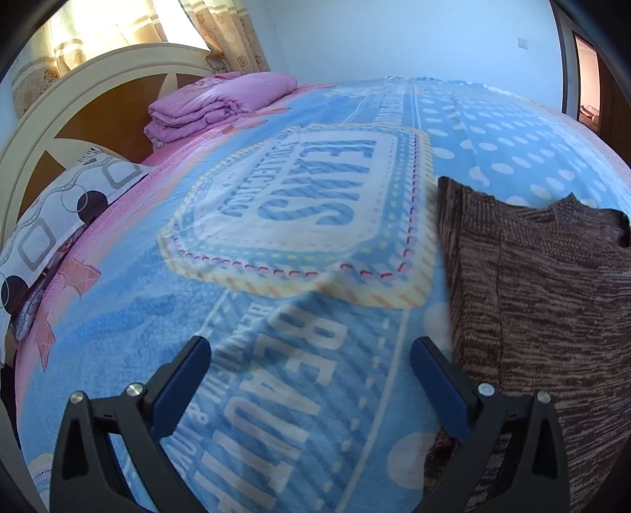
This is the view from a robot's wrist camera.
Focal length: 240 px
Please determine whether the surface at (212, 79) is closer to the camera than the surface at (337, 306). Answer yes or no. No.
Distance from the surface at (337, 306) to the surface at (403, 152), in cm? It comes to 21.2cm.
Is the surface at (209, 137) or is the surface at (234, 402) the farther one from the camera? It's the surface at (209, 137).
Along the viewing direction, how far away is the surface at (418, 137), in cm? Approximately 26.4cm.
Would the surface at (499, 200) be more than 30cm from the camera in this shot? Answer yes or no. No.
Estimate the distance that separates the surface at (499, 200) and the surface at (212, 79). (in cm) The distance is about 114.9cm.
